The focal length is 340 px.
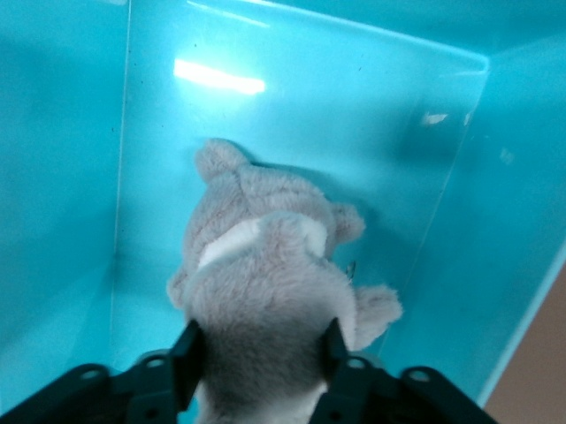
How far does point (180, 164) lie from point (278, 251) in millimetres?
124

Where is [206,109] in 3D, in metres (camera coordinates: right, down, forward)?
(-0.051, -0.068, 0.219)

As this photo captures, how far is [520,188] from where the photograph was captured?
0.17 meters

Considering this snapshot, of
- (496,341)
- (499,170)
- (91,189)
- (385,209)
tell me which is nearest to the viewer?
(496,341)

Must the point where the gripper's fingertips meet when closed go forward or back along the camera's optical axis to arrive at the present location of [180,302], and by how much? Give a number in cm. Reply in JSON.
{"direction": "forward", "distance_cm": 5.4}

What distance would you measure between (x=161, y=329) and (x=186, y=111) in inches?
6.82

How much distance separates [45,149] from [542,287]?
0.24 meters

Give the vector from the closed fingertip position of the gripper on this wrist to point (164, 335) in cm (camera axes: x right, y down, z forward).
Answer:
(-8.9, 3.6, 11.5)

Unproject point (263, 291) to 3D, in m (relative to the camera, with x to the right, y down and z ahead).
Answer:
(-0.009, 0.030, 0.133)

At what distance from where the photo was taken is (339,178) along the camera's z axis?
0.760ft

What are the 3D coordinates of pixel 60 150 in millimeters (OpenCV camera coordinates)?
(-117, -34, 177)

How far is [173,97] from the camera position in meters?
0.22

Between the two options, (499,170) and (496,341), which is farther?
(499,170)

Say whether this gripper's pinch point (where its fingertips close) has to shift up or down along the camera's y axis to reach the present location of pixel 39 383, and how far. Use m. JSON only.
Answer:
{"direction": "down", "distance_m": 0.040}

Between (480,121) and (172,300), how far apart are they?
8.82 inches

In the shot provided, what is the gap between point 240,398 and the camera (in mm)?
131

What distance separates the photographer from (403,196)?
0.769ft

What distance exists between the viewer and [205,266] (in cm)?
14.8

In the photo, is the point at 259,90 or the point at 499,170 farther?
the point at 259,90

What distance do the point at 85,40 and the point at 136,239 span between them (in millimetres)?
132

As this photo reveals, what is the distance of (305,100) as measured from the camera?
0.21 meters

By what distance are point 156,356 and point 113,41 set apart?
0.17m

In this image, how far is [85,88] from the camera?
0.18 m

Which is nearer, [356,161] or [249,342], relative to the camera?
[249,342]

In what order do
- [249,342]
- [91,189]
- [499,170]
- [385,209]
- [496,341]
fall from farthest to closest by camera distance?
1. [385,209]
2. [91,189]
3. [499,170]
4. [496,341]
5. [249,342]

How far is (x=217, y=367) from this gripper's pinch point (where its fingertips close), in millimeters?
35

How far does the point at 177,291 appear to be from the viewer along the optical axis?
21.6cm
